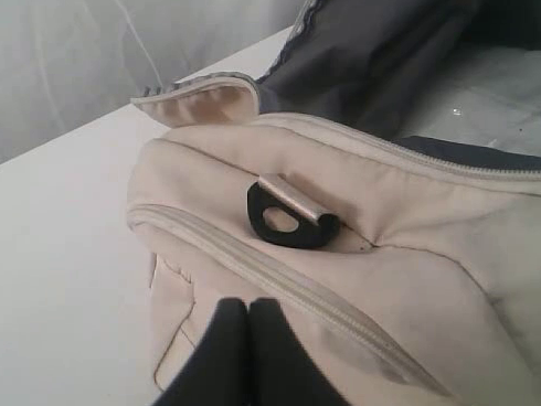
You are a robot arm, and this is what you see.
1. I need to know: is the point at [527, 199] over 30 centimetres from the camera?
nope
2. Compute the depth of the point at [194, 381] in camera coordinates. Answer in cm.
About 8.3 centimetres from the camera.
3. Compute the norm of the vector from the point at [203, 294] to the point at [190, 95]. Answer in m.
Somewhere around 0.135 metres.
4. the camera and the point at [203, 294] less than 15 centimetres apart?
nope
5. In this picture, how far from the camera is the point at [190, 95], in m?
The depth is 0.329 metres.
